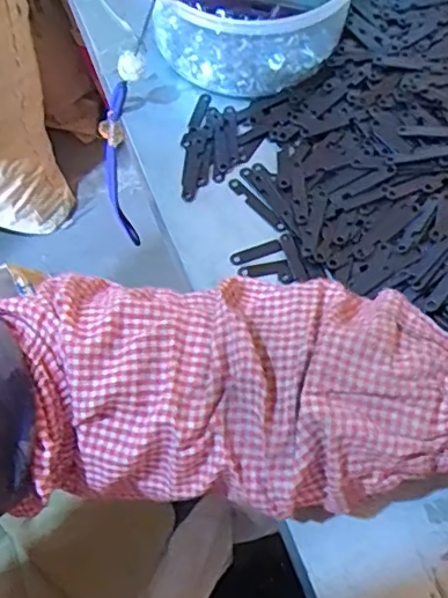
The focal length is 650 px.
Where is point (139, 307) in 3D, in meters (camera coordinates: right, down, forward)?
(-0.042, 0.004, 0.322)

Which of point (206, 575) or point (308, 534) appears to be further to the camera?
point (206, 575)

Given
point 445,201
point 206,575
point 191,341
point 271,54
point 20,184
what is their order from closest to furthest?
1. point 191,341
2. point 445,201
3. point 271,54
4. point 206,575
5. point 20,184

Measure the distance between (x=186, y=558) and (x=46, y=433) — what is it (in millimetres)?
368

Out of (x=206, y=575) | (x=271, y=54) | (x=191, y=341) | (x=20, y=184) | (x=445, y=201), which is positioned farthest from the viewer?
(x=20, y=184)

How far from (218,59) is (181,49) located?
3.0cm

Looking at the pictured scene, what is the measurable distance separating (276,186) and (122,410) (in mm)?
201

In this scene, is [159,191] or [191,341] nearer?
[191,341]

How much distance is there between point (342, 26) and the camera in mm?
491

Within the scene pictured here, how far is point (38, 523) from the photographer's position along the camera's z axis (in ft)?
1.597

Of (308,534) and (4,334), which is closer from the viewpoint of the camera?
(4,334)

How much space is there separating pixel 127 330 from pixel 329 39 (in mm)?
290

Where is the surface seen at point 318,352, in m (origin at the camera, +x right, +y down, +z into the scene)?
(0.043, 0.025, 0.300)

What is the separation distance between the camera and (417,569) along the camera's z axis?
0.332m

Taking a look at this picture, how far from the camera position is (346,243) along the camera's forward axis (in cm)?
41.3

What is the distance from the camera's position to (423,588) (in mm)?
328

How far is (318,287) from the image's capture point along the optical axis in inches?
13.50

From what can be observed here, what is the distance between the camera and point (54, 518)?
49.1 cm

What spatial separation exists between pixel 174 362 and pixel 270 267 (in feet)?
0.424

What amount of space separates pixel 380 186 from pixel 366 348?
166 mm

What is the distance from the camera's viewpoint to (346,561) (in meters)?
0.337

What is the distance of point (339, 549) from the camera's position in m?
0.339

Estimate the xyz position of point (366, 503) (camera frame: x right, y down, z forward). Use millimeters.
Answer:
(75, 108, 341)
